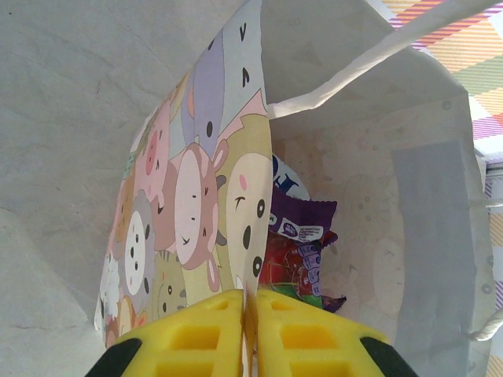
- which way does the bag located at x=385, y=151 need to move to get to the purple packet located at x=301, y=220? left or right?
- left
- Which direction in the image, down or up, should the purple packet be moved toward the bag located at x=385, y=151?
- up
